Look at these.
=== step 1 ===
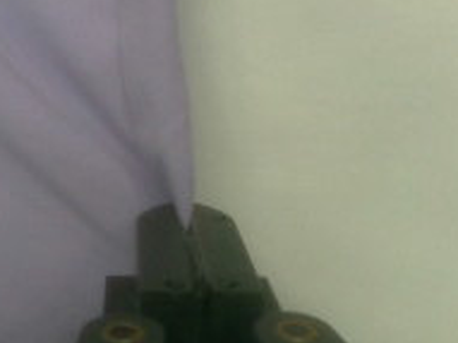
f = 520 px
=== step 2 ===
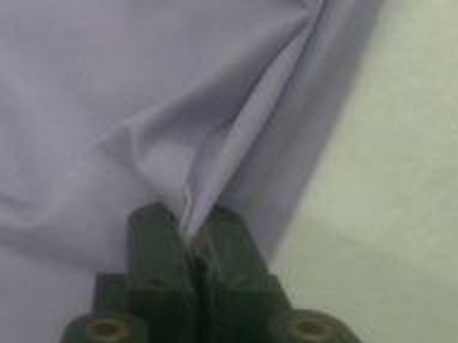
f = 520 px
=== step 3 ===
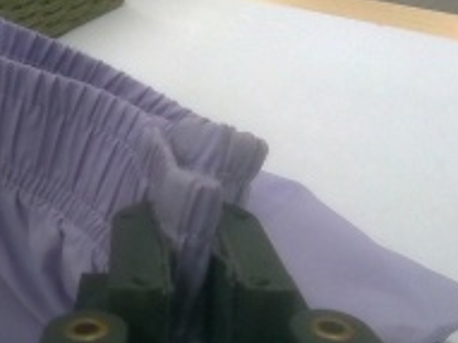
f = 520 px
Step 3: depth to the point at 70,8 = 0.431 m
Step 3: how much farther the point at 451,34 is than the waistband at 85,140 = 0.351 m
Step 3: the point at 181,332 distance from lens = 0.091 m
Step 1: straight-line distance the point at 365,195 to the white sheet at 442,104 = 0.028 m
